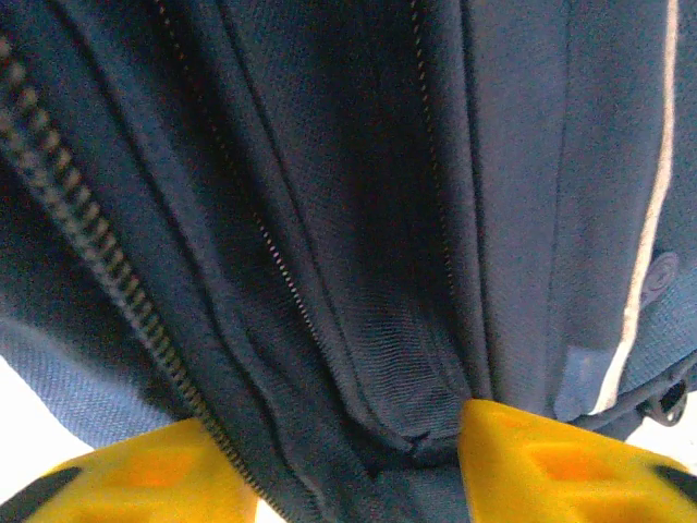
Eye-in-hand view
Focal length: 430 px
> To line the hand up with the backpack at x=301, y=226, how far left or right, and how far up or down? Tell me briefly.
About 0.4 inches to the left and 1.6 inches up.
> Depth estimate for the backpack at x=301, y=226, please. Answer in a sentence.
It's roughly 3.4 inches from the lens.
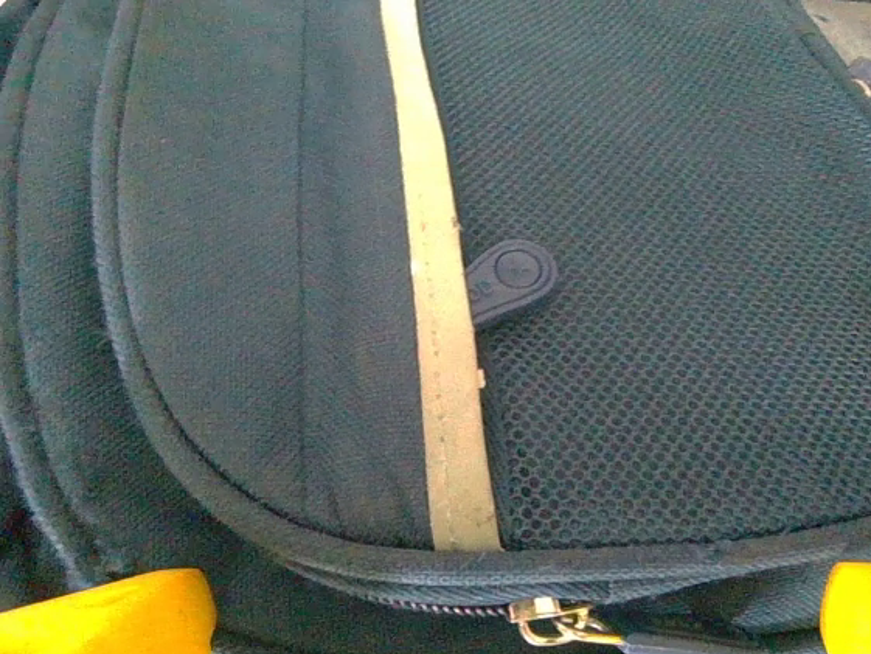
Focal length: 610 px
> To line the hand up with the backpack at x=457, y=327, how far left or right, and how far up or down? Tell me briefly.
About 0.4 inches to the left and 1.2 inches up.
> Depth estimate for the backpack at x=457, y=327, please. Answer in a sentence.
It's roughly 4.3 inches from the lens.
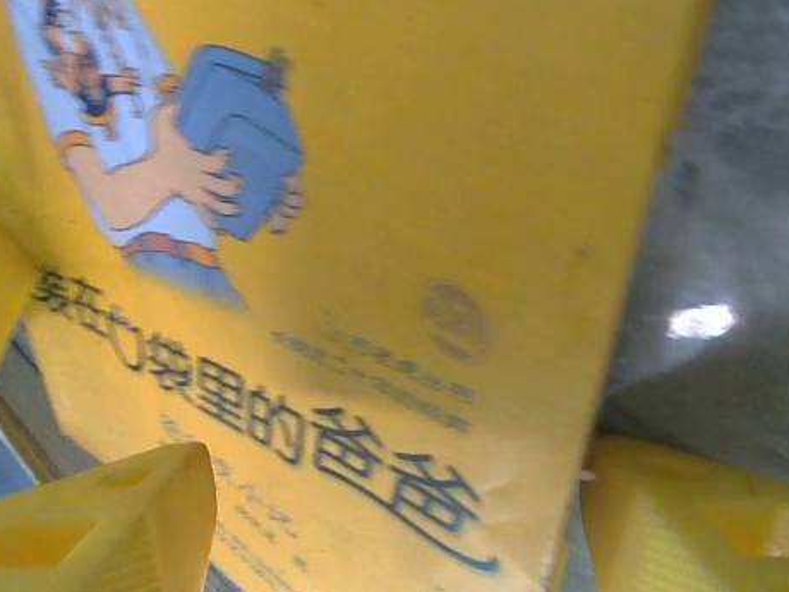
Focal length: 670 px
> To line the hand up with the yellow book at x=318, y=84, how far left or right, and how far up or down? Tell me briefly.
About 0.4 inches to the left and 2.0 inches up.
> Depth estimate for the yellow book at x=318, y=84, please. Answer in a sentence.
It's roughly 3.2 inches from the lens.
